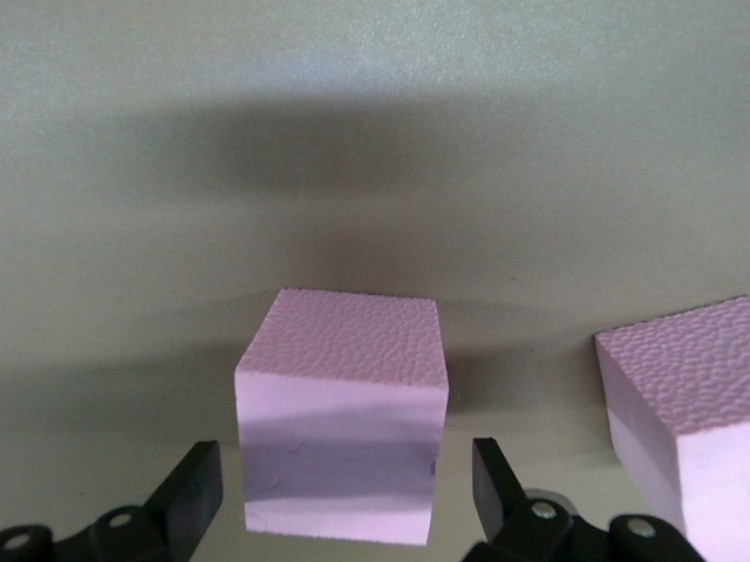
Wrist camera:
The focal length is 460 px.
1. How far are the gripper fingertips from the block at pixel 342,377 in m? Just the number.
0.049
